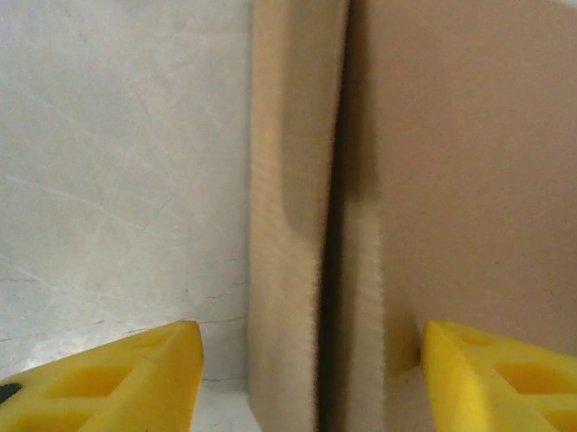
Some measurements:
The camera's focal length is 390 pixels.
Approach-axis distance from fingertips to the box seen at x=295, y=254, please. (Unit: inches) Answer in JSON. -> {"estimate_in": 0.8}
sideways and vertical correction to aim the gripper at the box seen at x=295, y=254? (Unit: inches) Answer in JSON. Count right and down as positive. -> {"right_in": -0.2, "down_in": -0.5}
